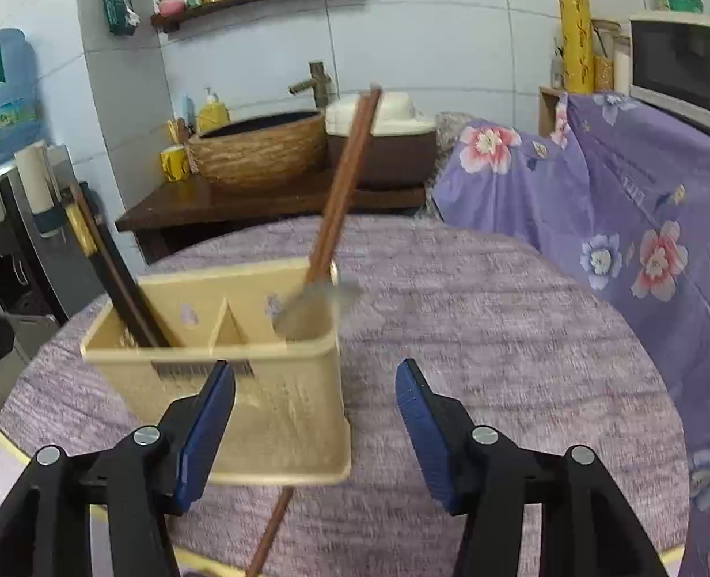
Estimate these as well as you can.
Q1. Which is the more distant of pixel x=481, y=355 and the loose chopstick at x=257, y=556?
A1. pixel x=481, y=355

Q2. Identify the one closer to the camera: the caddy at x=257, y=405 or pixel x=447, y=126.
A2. caddy at x=257, y=405

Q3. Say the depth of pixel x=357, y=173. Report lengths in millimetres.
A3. 184

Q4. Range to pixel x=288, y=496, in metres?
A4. 0.229

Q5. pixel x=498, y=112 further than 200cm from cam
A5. nope

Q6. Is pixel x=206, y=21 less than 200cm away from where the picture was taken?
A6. yep

